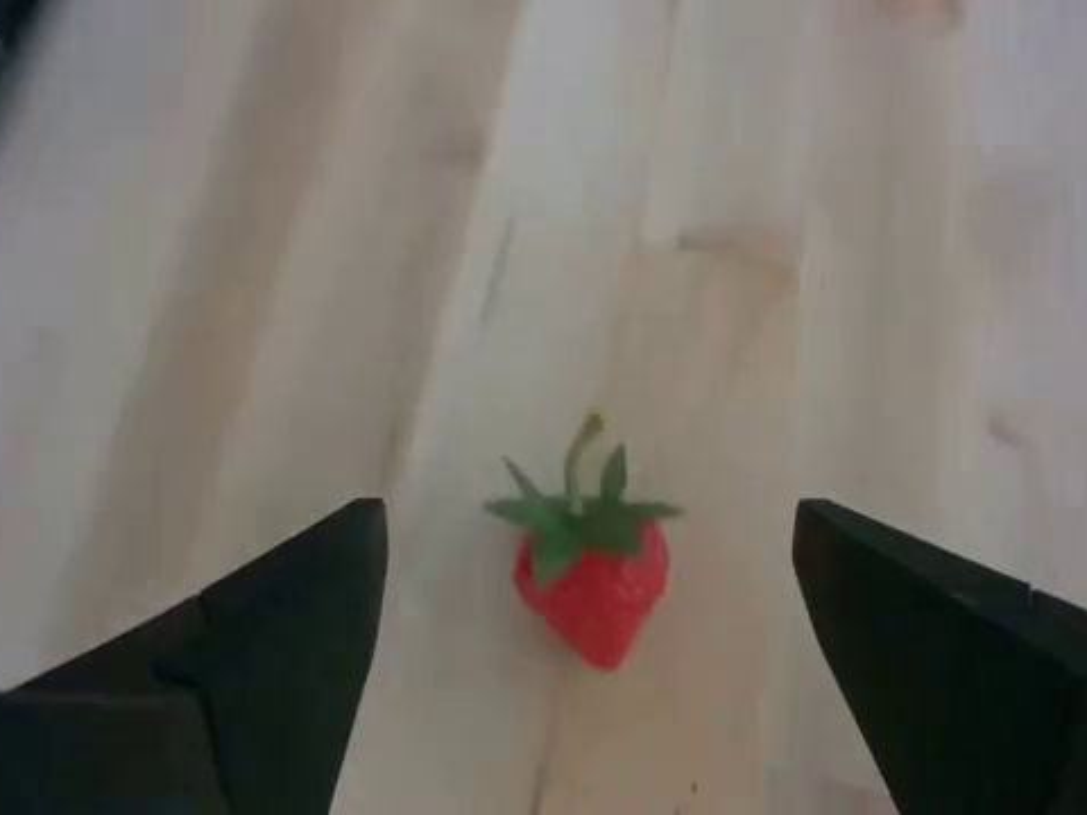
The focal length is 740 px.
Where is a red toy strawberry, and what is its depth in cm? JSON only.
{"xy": [594, 562], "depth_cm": 15.0}
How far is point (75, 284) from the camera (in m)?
0.201
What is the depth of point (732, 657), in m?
0.169
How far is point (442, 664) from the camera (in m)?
0.169
